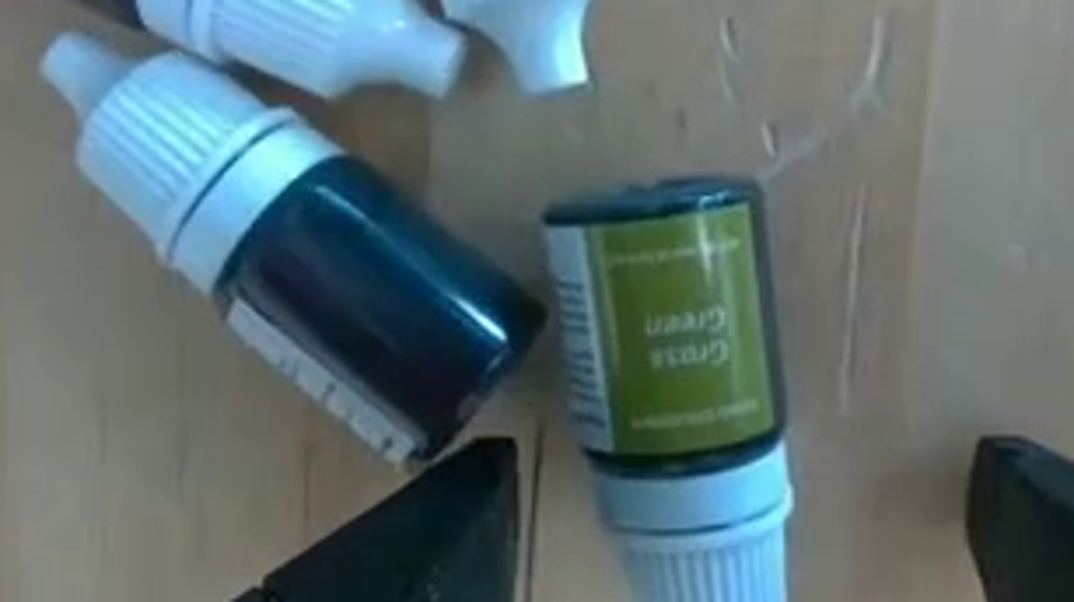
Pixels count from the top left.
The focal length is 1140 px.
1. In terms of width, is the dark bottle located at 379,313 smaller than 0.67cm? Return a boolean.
false
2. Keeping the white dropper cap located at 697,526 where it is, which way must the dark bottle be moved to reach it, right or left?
right
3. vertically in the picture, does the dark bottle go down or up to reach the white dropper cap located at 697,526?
down
